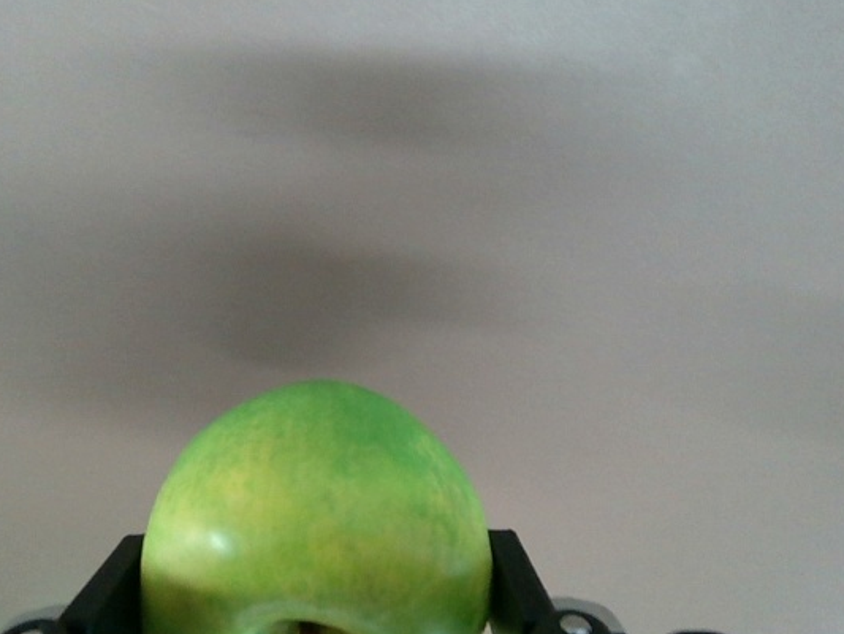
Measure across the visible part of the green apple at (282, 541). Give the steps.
Physical span ≈ 7.3 cm
Endpoints: (144, 541), (488, 541)
Span in the image = 488 - 144 = 344 px
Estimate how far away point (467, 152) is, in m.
0.307
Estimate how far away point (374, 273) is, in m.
0.345
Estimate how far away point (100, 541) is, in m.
0.485
